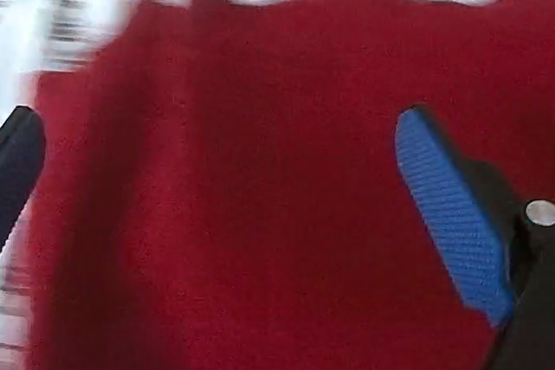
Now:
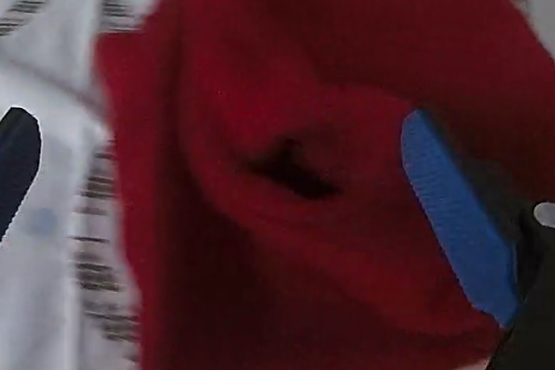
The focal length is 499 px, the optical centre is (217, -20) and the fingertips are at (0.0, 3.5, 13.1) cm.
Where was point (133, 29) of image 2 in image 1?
[81, 56]
